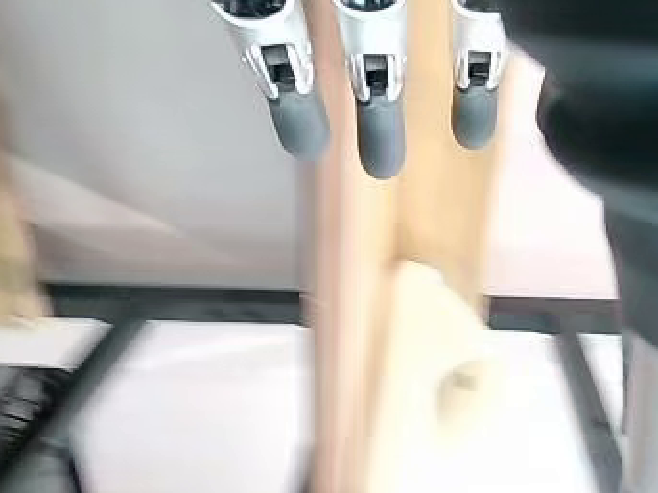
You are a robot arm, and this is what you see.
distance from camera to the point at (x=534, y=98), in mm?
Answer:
394 mm
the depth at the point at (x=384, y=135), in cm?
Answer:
15.0 cm
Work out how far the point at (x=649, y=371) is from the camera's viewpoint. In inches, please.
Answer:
2.4 in
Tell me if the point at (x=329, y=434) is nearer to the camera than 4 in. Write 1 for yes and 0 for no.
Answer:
0
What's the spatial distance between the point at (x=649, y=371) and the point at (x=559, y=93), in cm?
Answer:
3.2 cm
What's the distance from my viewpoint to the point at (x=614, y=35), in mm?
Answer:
49 mm
